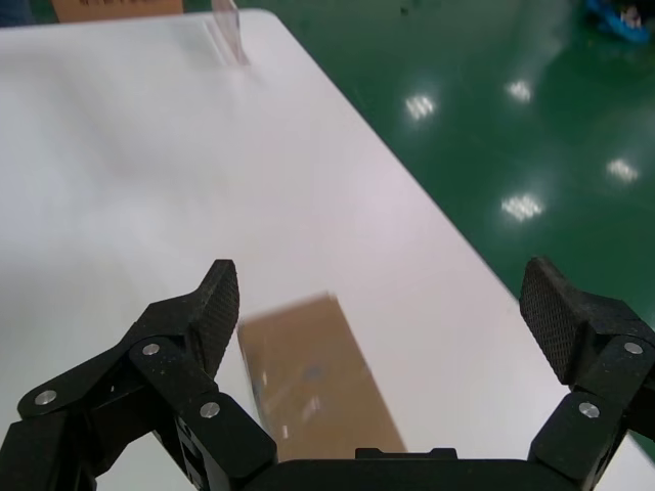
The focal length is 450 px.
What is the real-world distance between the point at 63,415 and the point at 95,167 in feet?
1.959

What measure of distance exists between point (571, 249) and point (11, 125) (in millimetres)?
1654

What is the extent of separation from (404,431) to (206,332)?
326 millimetres

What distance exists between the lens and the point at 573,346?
0.369 ft

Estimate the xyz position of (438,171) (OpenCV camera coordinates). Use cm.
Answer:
(45.8, -30.5, 181.4)

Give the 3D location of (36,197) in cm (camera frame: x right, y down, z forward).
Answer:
(-36.1, -5.9, 57.3)

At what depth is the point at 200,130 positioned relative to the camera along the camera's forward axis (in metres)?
0.653

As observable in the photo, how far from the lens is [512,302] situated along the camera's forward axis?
0.475 meters

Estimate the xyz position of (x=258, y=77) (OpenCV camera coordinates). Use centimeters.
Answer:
(-11.2, -27.5, 73.8)

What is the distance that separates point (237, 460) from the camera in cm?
7.2

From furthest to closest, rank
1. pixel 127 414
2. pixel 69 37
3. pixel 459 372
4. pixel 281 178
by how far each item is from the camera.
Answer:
1. pixel 69 37
2. pixel 281 178
3. pixel 459 372
4. pixel 127 414

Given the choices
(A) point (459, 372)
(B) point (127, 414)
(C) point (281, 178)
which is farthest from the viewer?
(C) point (281, 178)

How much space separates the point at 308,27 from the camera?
2493mm

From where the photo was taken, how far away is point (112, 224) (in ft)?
1.791

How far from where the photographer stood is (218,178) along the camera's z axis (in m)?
0.593

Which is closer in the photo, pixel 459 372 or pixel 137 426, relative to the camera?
pixel 137 426

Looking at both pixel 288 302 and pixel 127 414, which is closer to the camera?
pixel 127 414

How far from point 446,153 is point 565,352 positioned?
1867 mm

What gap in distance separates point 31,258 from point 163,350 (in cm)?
50.8

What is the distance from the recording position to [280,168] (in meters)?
0.607

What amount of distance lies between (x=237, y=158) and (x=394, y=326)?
321 millimetres

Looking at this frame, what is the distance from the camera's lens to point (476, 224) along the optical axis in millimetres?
1647

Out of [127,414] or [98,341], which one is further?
[98,341]
